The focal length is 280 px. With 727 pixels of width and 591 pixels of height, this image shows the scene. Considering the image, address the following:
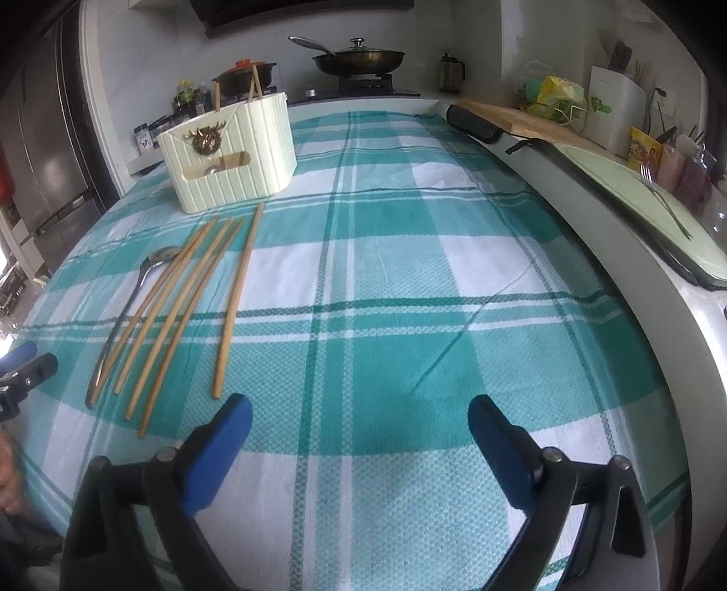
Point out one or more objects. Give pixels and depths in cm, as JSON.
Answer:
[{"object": "outermost chopstick", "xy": [236, 296], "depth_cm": 19.6}, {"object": "cream utensil holder", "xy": [232, 155], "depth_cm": 26.4}]

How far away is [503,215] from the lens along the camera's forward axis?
0.253 meters

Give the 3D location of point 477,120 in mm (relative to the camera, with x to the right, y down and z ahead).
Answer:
(213, -350, 379)

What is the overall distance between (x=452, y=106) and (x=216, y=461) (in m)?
0.712

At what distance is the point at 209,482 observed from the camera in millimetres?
63

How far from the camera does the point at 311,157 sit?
39.7 centimetres

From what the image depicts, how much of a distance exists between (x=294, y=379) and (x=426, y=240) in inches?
6.17

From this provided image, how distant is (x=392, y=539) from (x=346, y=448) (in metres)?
0.052

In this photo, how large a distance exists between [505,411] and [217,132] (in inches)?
14.46

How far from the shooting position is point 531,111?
1.677ft

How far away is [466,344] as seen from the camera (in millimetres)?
159

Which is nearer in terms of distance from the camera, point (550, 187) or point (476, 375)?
point (476, 375)

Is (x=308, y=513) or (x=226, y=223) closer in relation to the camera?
(x=308, y=513)

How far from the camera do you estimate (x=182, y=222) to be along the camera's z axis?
303 millimetres

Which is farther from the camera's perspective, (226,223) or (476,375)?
(226,223)

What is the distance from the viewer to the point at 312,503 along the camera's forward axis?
0.107 m

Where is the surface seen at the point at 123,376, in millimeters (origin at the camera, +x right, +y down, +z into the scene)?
(-180, 47, 152)

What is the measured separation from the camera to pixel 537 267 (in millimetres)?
198
